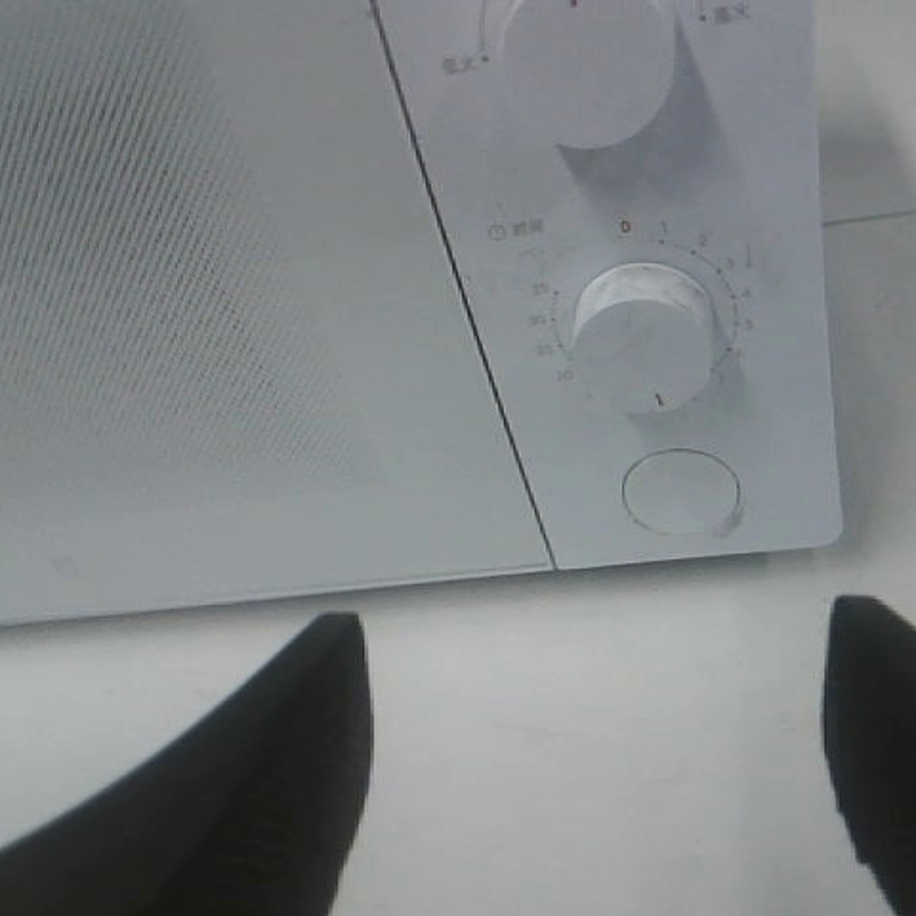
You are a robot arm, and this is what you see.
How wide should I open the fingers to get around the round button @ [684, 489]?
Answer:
3.5 centimetres
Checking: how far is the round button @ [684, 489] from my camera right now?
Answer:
28.7 centimetres
